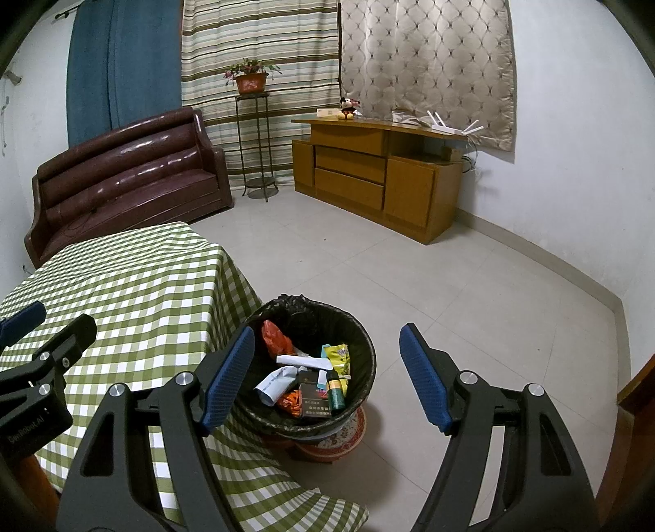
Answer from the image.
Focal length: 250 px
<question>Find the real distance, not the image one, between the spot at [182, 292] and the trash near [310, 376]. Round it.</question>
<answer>Roughly 23 centimetres in a straight line.</answer>
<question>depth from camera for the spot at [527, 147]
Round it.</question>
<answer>Its depth is about 109 centimetres.</answer>
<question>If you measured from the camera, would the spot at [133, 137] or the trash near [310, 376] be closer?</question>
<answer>The trash near [310, 376] sits closer.</answer>
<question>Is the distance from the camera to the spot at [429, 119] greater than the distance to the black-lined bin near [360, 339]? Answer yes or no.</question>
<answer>yes</answer>
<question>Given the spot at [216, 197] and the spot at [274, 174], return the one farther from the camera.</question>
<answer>The spot at [274, 174] is the farther one.</answer>
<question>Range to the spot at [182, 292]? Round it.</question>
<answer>The spot at [182, 292] sits about 28 centimetres away.</answer>
